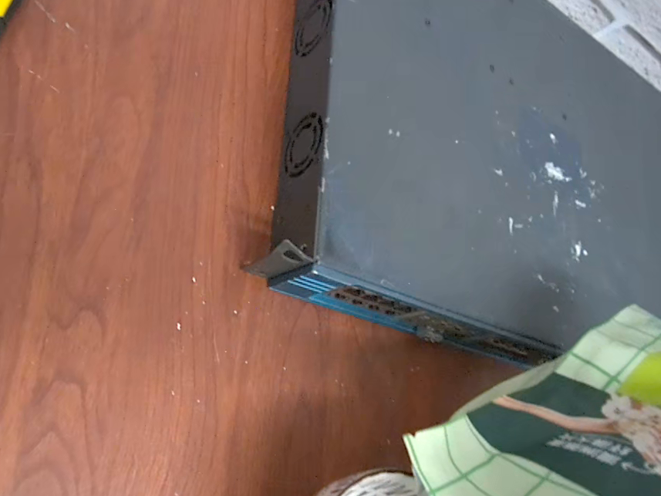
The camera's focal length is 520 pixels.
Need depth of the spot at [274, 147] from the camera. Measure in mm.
330 millimeters.
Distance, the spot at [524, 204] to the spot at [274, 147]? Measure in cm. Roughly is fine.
18 centimeters.
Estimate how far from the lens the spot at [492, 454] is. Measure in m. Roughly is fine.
0.25 meters.
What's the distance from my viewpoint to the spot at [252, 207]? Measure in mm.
309 millimeters.
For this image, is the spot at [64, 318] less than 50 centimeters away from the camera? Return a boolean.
True
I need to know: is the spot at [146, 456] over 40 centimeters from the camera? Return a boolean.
False
